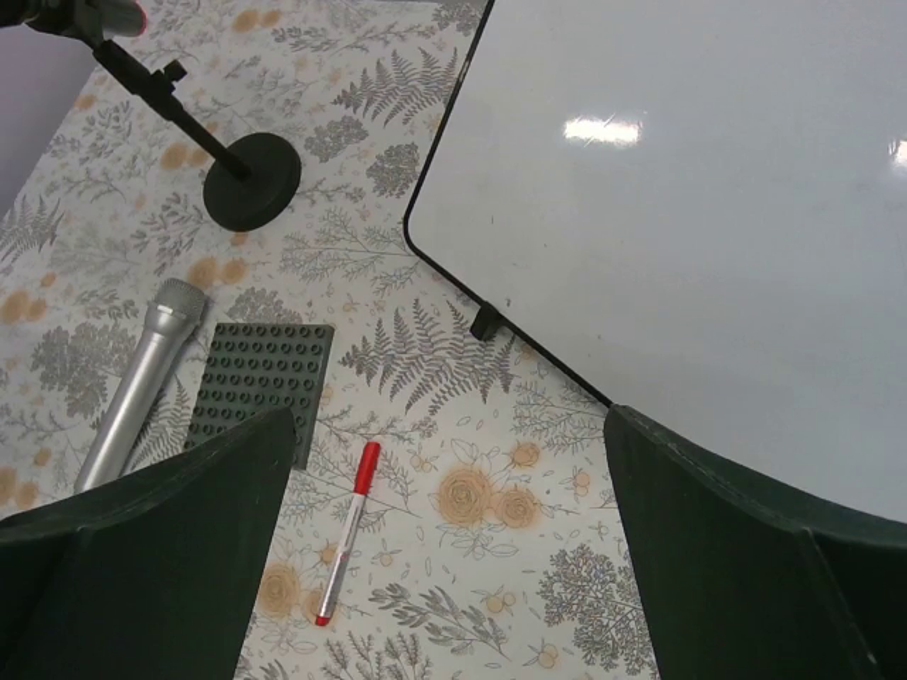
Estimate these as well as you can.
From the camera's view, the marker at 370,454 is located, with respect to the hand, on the left.
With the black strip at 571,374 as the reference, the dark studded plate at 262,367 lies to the left in the picture.
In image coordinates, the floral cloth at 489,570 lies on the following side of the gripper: right.
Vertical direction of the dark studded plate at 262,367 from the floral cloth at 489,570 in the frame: up
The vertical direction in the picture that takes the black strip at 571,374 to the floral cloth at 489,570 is down.
